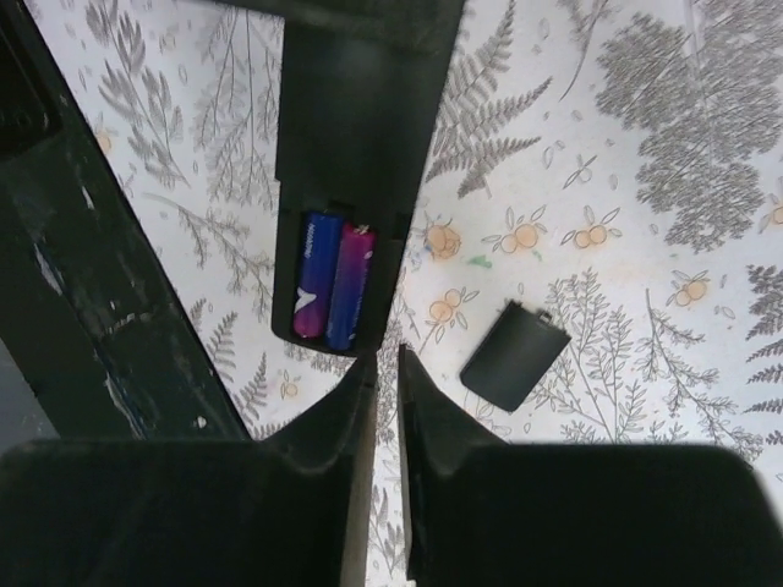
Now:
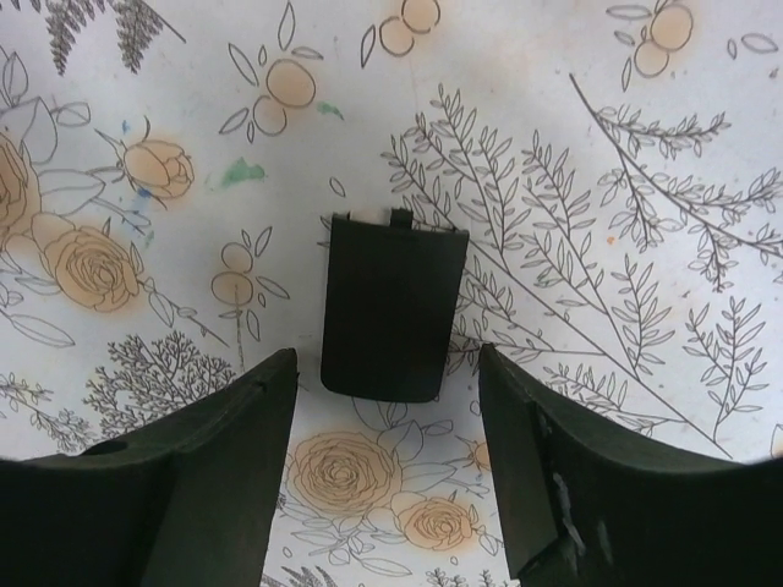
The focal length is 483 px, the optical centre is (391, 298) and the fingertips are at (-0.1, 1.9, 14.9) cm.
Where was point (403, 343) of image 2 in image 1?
[513, 375]
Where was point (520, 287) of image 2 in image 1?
[580, 373]
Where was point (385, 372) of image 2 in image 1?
[495, 386]
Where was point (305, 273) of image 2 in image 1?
[481, 320]
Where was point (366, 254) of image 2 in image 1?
[519, 325]
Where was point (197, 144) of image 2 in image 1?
[467, 240]
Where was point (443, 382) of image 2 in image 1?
[520, 406]
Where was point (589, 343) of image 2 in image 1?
[600, 416]
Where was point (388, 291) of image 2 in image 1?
[520, 347]
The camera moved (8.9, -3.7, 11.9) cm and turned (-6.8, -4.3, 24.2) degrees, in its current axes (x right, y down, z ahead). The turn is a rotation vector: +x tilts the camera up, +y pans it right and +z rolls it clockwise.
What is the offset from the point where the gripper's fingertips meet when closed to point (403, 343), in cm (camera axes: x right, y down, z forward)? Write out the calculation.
In image 1: (513, 375)
Lens distortion: small
With the camera's turn undone = (513, 375) rotated by (6.8, 4.3, -24.2) degrees = (560, 255)
Shift in x = 560 - 403 = 157 px
Pixels from centre = 560 - 391 = 169 px
Depth = (focal length * move right - pixels from centre * move ahead) / shift = (483 * 8.9 - 169 * 11.9) / 157 = (4298.7 - 2011.1) / 157 = 2287.6 / 157 = 14.6 cm
Right of the camera = (x - centre x) * depth / focal length = (403 - 391) * 14.6 / 483 = 0.4 cm
Down from the camera = (y - centre y) * depth / focal length = (343 - 298) * 14.6 / 483 = 1.4 cm
Offset = (right, down, depth) - fingertips = (0.4, 1.4, 14.6) - (-0.1, 1.9, 14.9) = (0.5, -0.5, -0.3) cm
Would the fingertips close on that exact spot? yes
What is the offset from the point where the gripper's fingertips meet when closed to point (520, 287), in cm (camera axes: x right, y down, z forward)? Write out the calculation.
In image 1: (580, 373)
Lens distortion: small
With the camera's turn undone = (580, 373) rotated by (6.8, 4.3, -24.2) degrees = (625, 224)
Shift in x = 625 - 520 = 105 px
Pixels from centre = 625 - 391 = 234 px
Depth = (focal length * move right - pixels from centre * move ahead) / shift = (483 * 8.9 - 234 * 11.9) / 105 = (4298.7 - 2784.6) / 105 = 1514.1 / 105 = 14.4 cm
Right of the camera = (x - centre x) * depth / focal length = (520 - 391) * 14.4 / 483 = 3.8 cm
Down from the camera = (y - centre y) * depth / focal length = (287 - 298) * 14.4 / 483 = -0.3 cm
Offset = (right, down, depth) - fingertips = (3.8, -0.3, 14.4) - (-0.1, 1.9, 14.9) = (3.9, -2.2, -0.5) cm
Would the fingertips close on that exact spot? maybe
